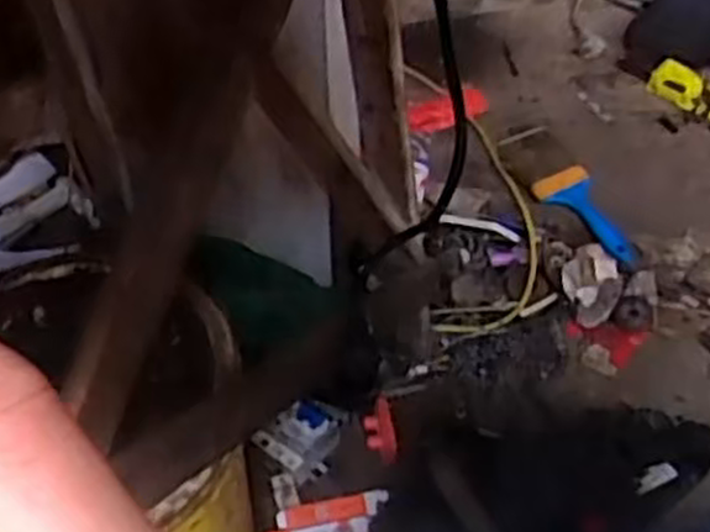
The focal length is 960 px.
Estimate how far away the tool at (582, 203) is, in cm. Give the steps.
Opposite edges: (537, 180), (639, 259)
Actual span across the view ~ 15.4 cm
Span in pixels = sqrt((639 - 537)**2 + (259 - 180)**2) = 129 px
Distance from the camera = focal length * actual span / span in pixels = 960 * 15.4 / 129 = 114.6 cm
